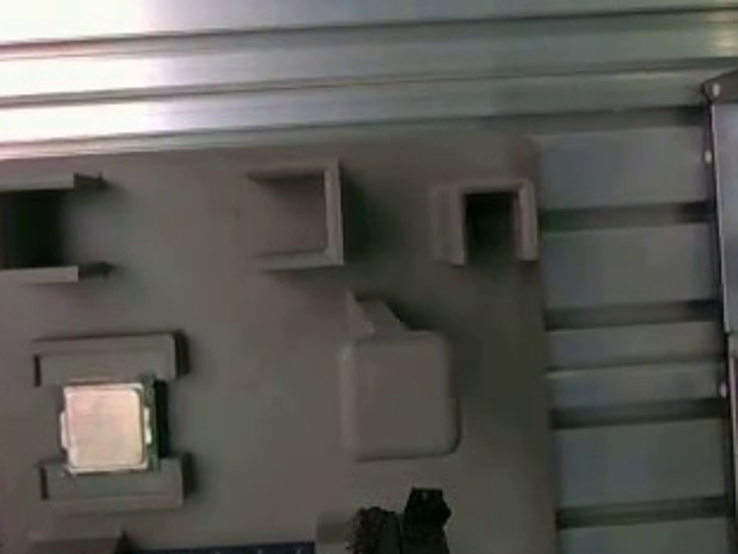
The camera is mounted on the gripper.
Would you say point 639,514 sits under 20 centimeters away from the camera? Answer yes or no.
no

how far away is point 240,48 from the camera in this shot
37 centimeters

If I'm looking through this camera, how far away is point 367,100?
38 centimeters

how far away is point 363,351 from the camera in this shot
24 centimeters

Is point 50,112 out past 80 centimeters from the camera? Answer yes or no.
no

